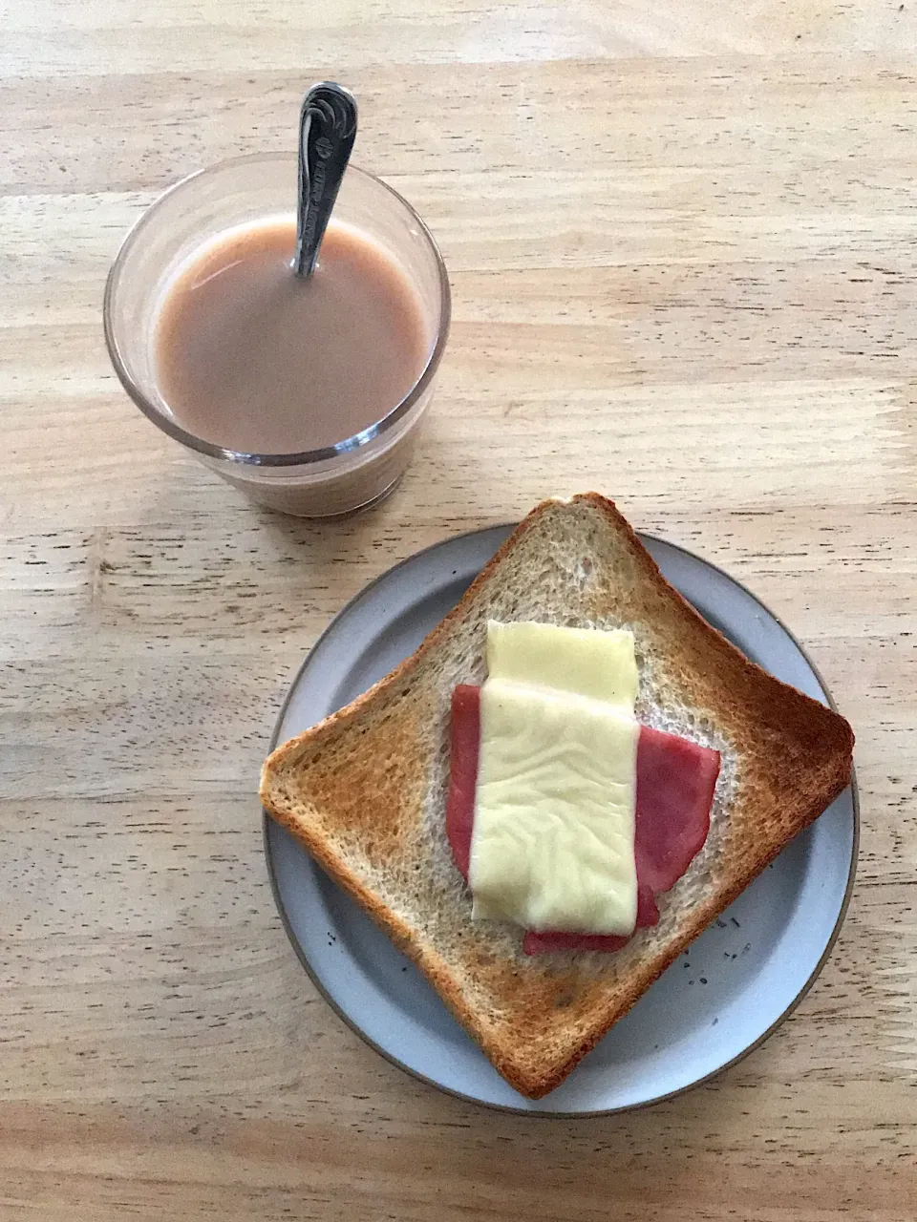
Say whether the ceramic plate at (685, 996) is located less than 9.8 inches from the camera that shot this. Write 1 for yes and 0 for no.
0
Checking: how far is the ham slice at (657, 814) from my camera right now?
~44.8 centimeters
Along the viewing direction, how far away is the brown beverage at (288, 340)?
~45.0 centimeters
